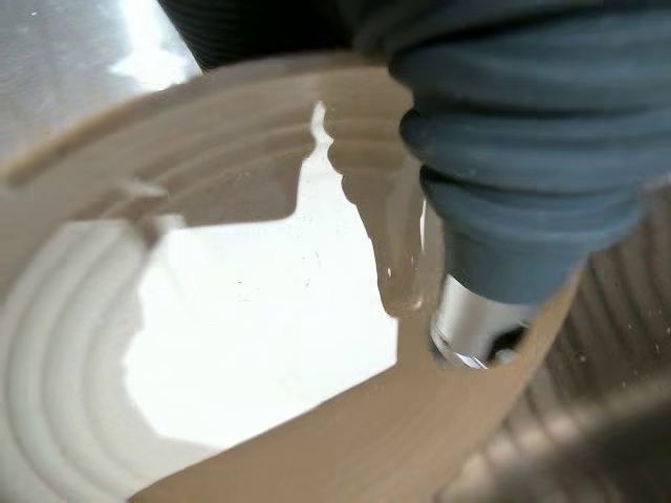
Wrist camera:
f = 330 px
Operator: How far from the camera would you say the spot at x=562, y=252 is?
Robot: Approximately 6.5 centimetres.
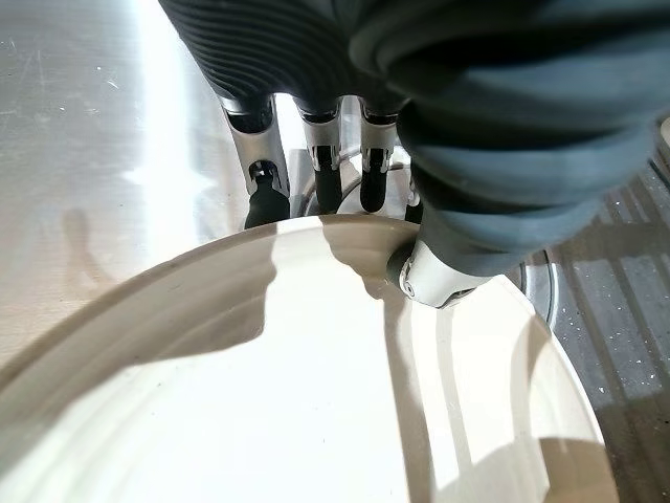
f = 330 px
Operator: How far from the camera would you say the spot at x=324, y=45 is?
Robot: Approximately 7.3 centimetres.
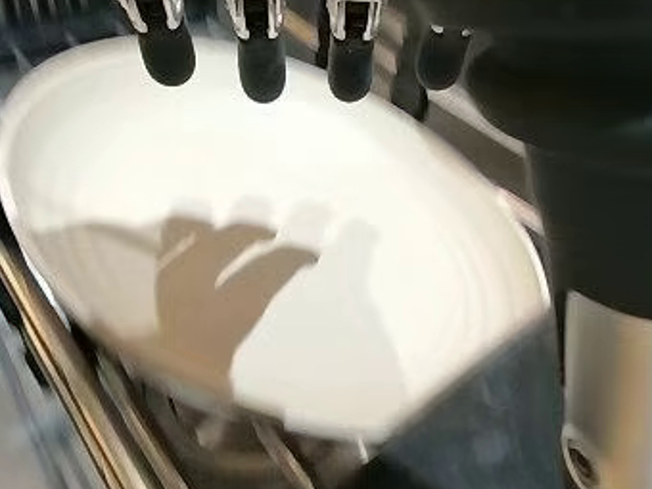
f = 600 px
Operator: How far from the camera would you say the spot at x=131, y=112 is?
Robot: Approximately 25.8 centimetres.
